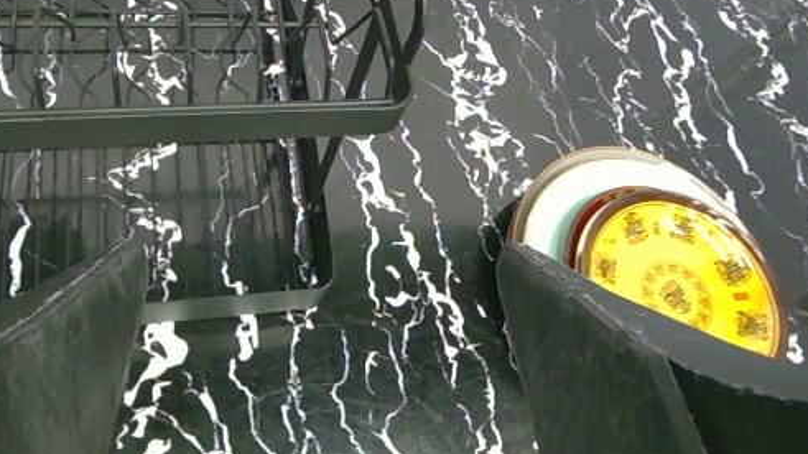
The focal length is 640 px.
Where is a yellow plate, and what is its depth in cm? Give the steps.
Location: (655, 247)
Edges: (591, 218), (778, 302)
Span in the image = sqrt((778 - 591)^2 + (302 - 218)^2) = 205 px
Actual span ≈ 14.4 cm
Distance = focal length * actual span / span in the image = 640 * 14.4 / 205 = 45.0 cm
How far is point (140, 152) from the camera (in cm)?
46.3
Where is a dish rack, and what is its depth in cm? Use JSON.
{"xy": [170, 40], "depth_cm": 51.4}
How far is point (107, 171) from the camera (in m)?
0.451
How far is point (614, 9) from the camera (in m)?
0.641
